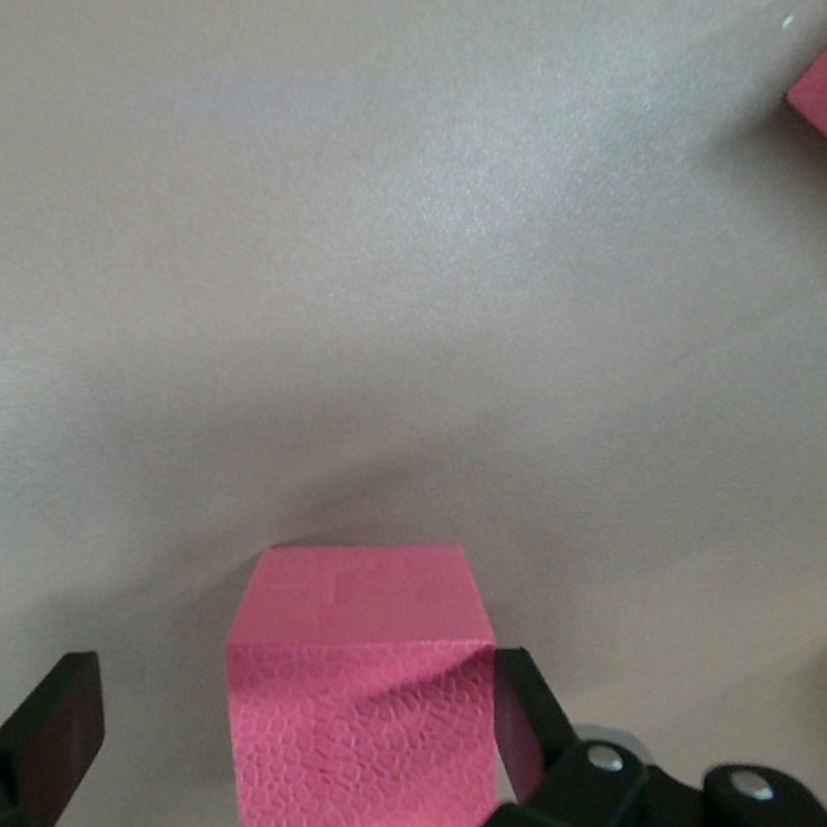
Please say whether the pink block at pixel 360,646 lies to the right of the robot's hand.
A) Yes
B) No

A

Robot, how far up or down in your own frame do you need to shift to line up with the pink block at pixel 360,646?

0.5 inches up

